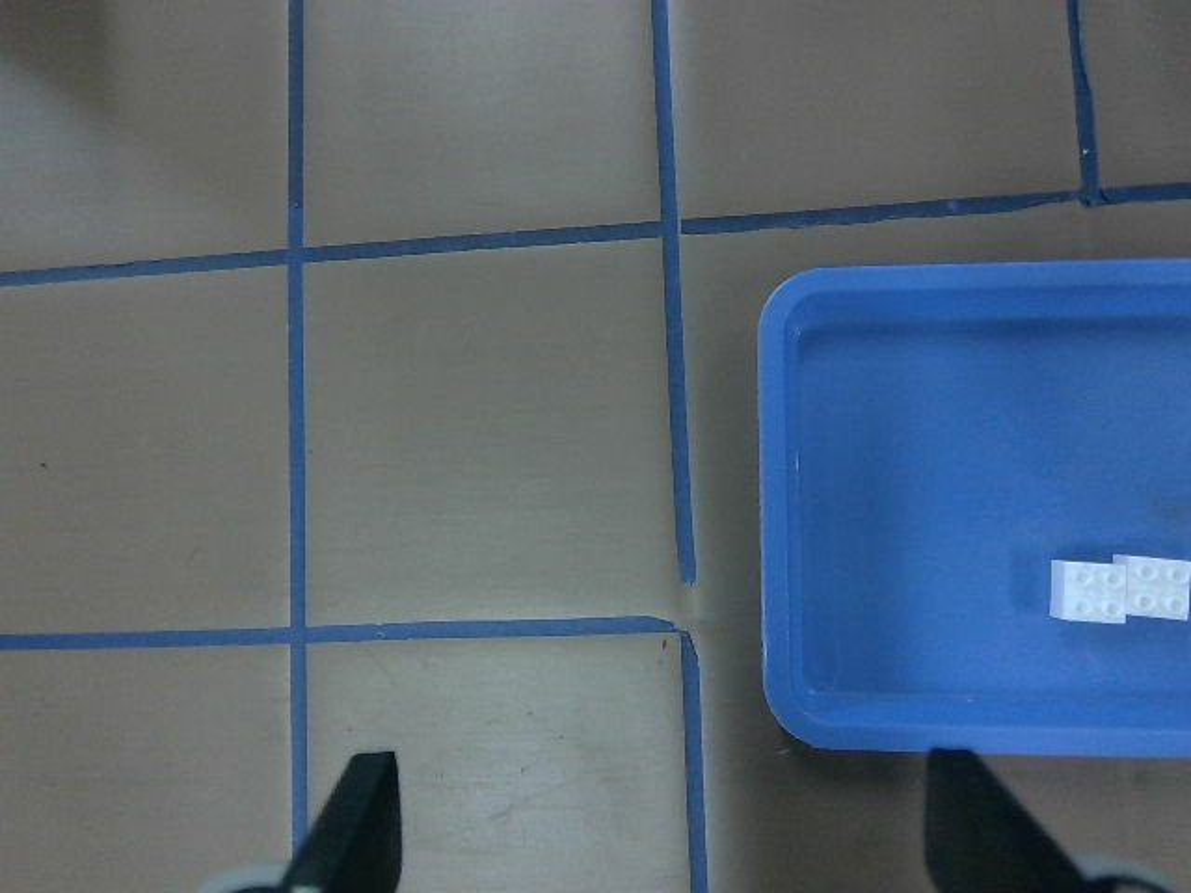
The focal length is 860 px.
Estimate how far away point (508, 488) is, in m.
0.530
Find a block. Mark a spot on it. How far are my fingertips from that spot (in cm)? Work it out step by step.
Where the fingertips would meet: at (667, 758), depth: about 16.0 cm
Block: at (1085, 590), depth: about 46.6 cm
Forward = object depth - fingertip depth = 46.6 - 16.0 = 30.6 cm
Right of the fingertips: about 25.0 cm
Down from the fingertips: about 2.0 cm
Straight-line distance = sqrt(forward^2 + right^2 + down^2) = sqrt(30.6^2 + 25.0^2 + 2.0^2) = 39.6 cm
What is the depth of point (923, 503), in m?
0.499
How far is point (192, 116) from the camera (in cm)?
57.5
